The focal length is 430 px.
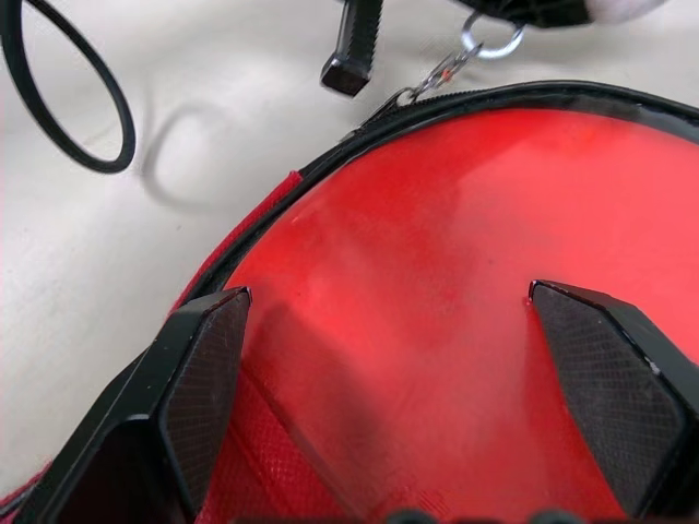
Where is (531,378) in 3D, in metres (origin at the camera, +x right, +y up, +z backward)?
(0.043, -0.027, -0.096)

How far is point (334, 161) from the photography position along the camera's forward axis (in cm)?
13.7

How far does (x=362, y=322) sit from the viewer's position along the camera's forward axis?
10.6cm

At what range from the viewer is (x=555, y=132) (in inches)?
5.38

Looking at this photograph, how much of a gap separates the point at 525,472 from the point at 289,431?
4.9 centimetres

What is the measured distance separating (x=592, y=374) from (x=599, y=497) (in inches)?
0.93

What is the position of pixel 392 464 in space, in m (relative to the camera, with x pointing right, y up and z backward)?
(0.011, -0.042, -0.088)

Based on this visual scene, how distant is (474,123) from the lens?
140 millimetres

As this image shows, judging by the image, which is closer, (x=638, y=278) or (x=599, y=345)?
(x=599, y=345)

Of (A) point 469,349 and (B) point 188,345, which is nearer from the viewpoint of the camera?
(B) point 188,345

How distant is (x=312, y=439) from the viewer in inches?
3.59

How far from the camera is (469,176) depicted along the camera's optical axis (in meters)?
0.13

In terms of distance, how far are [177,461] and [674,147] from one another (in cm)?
15.5

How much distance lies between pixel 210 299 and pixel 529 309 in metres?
0.07

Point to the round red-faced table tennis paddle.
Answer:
[438, 307]

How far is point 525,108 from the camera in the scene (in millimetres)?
144

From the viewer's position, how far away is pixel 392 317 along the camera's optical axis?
4.18 inches

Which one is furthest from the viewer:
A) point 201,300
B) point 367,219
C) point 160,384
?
point 367,219
